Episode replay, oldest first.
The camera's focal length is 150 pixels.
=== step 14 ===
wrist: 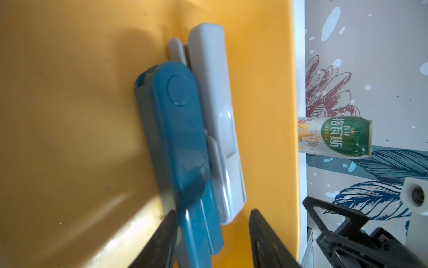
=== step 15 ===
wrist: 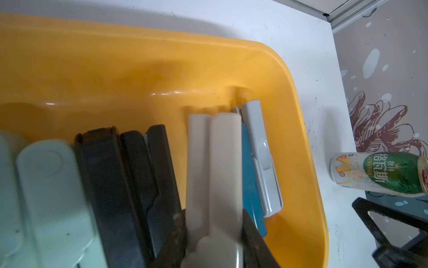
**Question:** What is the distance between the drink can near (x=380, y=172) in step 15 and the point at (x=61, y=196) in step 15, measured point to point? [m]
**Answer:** 0.401

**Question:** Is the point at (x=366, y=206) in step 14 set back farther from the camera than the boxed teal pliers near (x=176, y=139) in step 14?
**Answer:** Yes.

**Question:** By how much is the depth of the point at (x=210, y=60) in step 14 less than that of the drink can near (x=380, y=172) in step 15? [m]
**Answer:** 0.151

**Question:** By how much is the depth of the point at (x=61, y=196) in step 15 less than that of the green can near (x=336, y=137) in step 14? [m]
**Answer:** 0.134

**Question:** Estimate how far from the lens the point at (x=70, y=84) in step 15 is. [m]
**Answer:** 0.118

